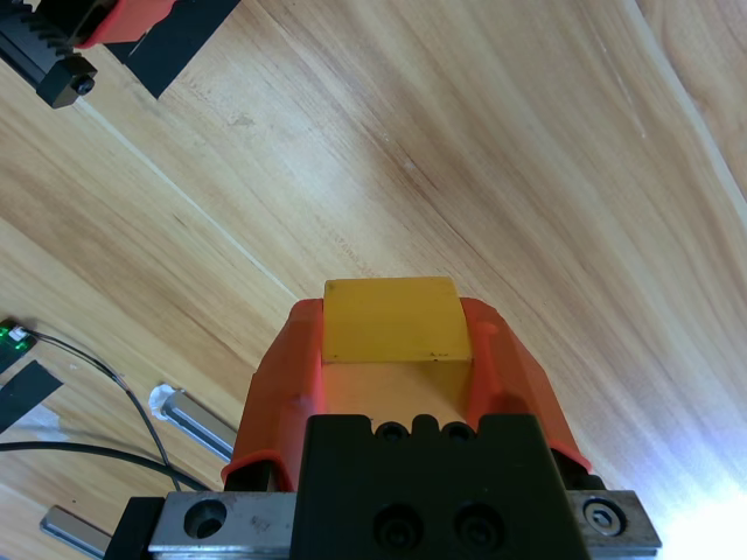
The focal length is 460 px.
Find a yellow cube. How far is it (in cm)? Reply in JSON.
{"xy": [395, 321], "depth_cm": 13.1}
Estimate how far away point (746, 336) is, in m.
0.272
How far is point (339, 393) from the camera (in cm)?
13.0
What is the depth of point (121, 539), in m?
0.074
